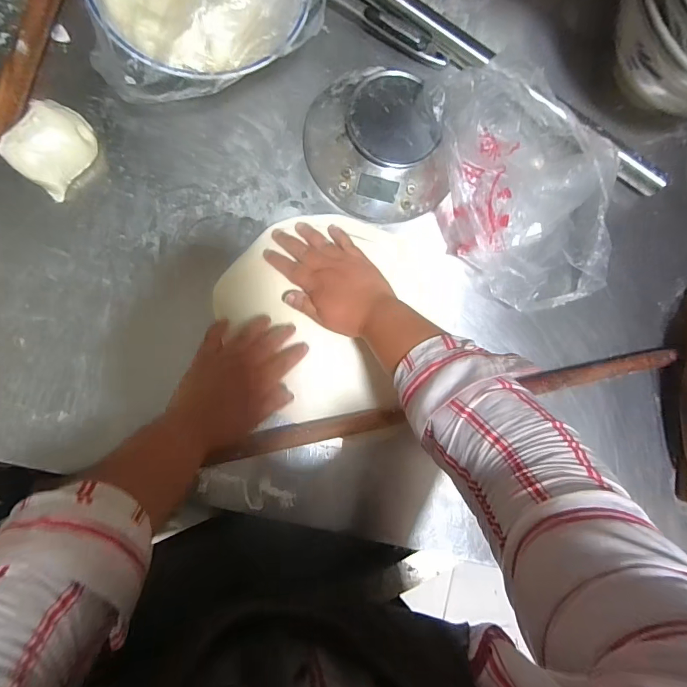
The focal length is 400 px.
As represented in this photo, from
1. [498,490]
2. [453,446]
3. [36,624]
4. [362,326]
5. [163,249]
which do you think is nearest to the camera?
[36,624]

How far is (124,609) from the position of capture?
0.920 feet

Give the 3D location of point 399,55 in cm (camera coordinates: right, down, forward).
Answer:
(7.1, -36.8, 51.5)

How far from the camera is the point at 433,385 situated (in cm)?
34.1

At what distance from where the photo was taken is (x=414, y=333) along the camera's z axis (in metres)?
0.41

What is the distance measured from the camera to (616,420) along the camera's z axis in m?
0.52

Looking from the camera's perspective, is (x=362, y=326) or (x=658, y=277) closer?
(x=362, y=326)

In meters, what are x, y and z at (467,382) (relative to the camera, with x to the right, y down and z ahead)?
(0.100, 0.032, 0.324)

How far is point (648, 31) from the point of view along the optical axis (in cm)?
43.9

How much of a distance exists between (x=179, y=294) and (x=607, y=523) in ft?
1.44

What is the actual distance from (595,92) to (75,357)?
0.77 metres

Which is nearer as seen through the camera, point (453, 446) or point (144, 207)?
point (453, 446)

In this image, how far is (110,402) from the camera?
0.45 metres

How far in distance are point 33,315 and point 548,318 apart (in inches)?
23.89

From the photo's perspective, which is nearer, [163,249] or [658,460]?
[163,249]

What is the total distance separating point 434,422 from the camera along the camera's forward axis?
0.34m

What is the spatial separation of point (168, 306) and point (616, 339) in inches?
22.12

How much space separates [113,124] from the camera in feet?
1.53

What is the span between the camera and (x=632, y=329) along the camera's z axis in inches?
20.86

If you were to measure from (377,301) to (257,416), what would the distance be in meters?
0.17

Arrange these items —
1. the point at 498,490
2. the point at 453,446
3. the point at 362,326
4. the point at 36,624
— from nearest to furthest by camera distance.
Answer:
the point at 36,624 < the point at 498,490 < the point at 453,446 < the point at 362,326

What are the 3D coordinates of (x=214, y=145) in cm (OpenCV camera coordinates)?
(-15.4, -23.8, 48.2)

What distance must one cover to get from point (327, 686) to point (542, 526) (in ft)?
0.49
